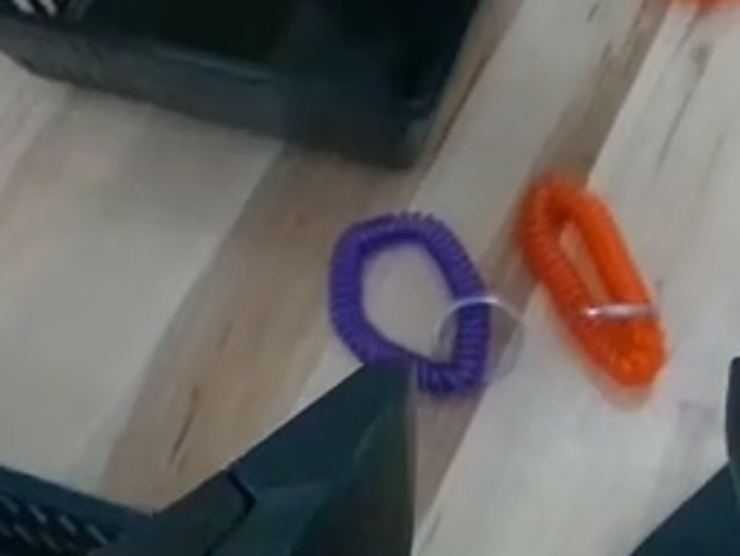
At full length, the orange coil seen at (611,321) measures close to 6.5 cm.
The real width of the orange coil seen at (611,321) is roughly 2.4 cm.
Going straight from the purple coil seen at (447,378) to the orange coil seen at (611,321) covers 4.5 cm.
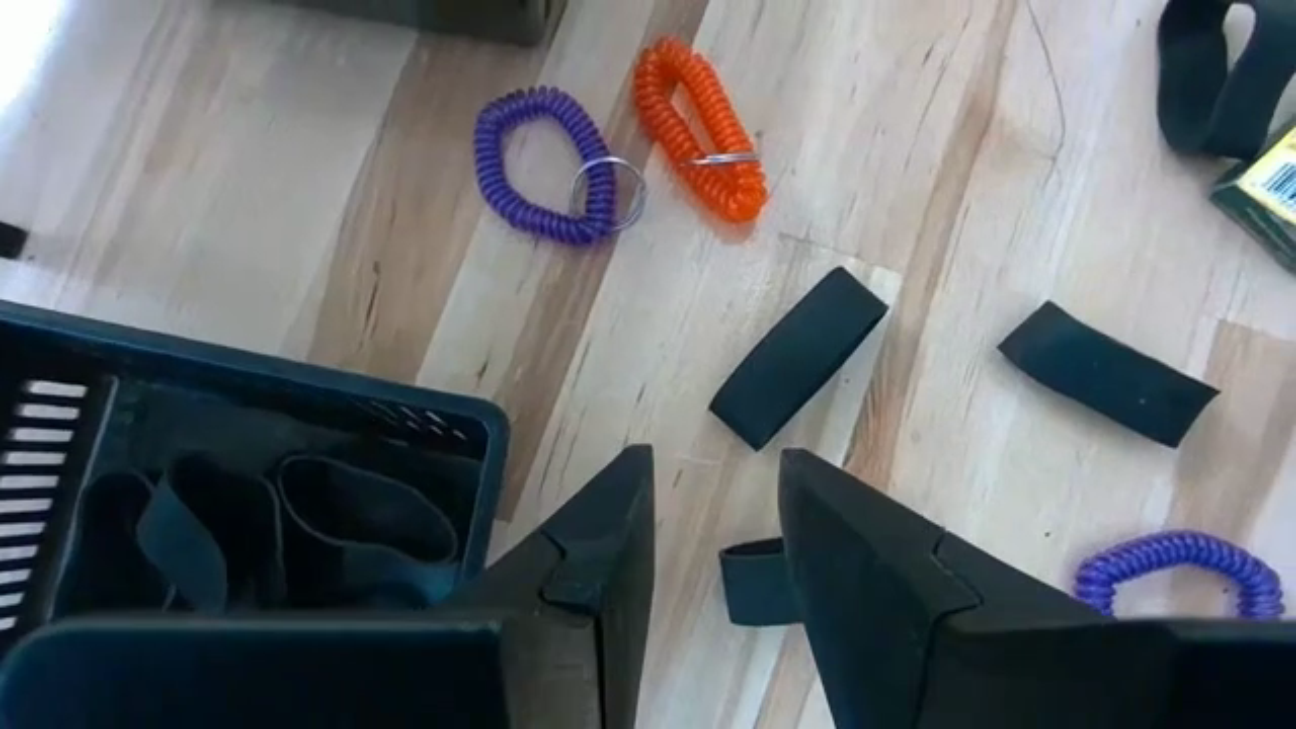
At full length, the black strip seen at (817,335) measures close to 5.7 cm.
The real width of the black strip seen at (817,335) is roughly 2.1 cm.
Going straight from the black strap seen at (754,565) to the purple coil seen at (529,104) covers 15.5 cm.
